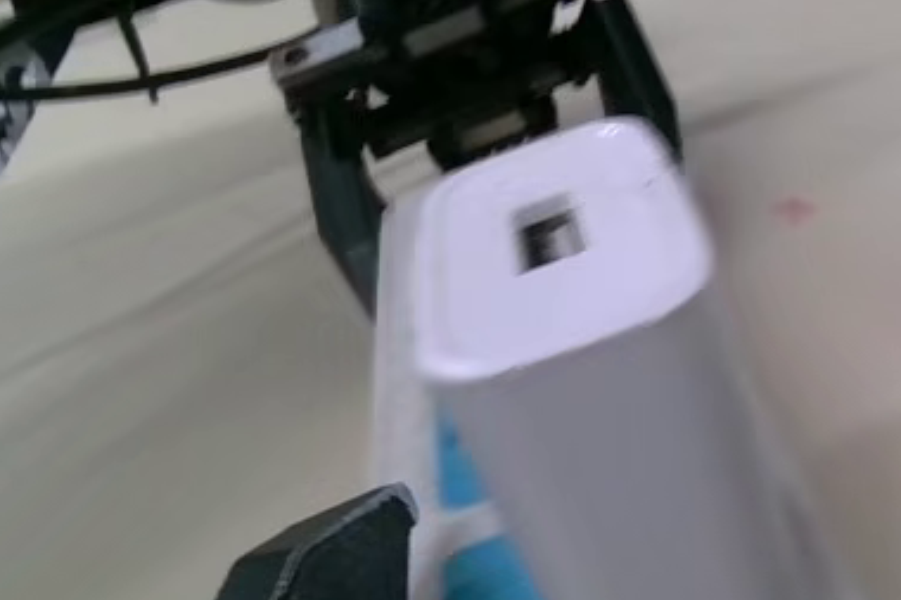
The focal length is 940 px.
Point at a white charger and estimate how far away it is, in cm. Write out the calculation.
Pixel: (617, 444)
Edge pixels: (484, 485), (747, 395)
Span in the image = √((747 - 484)² + (485 - 395)²) = 278 px
True span ≈ 2.3 cm
Distance = focal length · true span / span in the image = 940 · 2.3 / 278 = 7.8 cm
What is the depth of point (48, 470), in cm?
21.1
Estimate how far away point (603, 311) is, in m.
0.073
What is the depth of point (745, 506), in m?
0.080
